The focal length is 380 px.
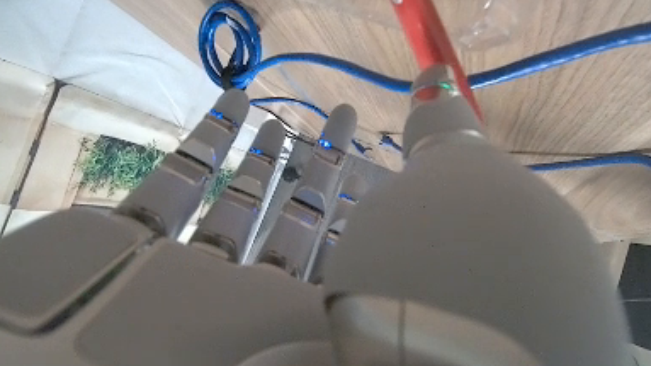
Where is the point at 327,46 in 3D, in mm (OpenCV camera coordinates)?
(2, -117, 351)

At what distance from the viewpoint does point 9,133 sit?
20.57 inches

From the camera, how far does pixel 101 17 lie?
0.572m

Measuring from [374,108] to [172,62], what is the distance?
0.434 meters

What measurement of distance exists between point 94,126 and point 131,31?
15.6cm

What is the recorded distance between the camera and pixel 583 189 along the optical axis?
413 mm

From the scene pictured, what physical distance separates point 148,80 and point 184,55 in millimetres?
81

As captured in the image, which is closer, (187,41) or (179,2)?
(179,2)

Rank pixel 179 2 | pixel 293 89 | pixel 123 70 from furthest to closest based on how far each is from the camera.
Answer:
pixel 123 70 → pixel 293 89 → pixel 179 2

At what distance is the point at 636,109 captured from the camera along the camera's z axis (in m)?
0.223

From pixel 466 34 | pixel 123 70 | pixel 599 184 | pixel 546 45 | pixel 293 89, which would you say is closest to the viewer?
pixel 546 45

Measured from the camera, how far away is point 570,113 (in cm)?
26.3

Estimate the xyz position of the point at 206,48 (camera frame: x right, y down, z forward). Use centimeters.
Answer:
(-11.9, -12.5, 38.2)

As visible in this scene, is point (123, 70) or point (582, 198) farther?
point (123, 70)

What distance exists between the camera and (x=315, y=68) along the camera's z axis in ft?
1.398

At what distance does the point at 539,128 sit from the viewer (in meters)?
0.308

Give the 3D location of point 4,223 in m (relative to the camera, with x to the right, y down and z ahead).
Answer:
(-0.466, 0.055, 0.561)

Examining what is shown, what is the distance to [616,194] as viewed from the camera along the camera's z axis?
0.382 meters

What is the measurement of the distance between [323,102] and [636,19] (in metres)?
0.429

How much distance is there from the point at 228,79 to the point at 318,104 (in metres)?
0.239

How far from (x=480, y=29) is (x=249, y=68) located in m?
0.216

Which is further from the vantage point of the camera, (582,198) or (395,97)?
(582,198)

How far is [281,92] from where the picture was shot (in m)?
0.630
